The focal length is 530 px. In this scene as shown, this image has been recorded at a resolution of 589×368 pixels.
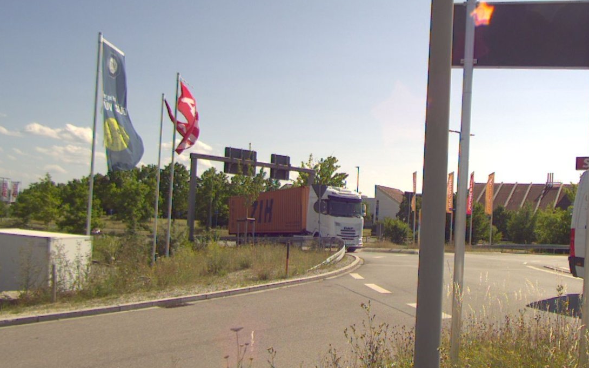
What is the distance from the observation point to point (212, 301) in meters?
8.99

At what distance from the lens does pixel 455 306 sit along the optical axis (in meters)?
8.32

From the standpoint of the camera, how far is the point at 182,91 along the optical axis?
72.9ft

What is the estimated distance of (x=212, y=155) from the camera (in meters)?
43.6

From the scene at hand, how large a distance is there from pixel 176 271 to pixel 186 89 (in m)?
10.7

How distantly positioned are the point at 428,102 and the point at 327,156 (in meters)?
63.2

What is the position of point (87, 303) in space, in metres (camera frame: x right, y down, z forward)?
(-3.25, 1.82, 8.67)

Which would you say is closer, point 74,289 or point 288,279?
point 74,289

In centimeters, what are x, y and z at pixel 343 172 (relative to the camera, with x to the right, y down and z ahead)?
(627, -138, 6791)

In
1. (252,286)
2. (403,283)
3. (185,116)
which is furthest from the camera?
(185,116)

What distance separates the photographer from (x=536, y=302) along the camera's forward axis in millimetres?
8976

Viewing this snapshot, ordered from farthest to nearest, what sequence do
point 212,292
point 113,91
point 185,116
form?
point 185,116, point 113,91, point 212,292

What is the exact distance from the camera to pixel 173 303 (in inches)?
344

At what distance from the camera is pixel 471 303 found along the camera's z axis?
28.6ft

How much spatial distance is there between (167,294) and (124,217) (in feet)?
71.5

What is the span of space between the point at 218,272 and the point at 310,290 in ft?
14.6

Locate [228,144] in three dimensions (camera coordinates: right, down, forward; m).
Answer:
(-5.39, -3.17, 45.40)

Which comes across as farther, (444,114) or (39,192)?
(39,192)

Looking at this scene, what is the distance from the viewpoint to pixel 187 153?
4286 cm

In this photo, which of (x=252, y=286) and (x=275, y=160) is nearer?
(x=252, y=286)

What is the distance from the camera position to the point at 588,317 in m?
7.48

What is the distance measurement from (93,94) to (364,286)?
1110cm

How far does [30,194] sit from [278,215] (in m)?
31.9
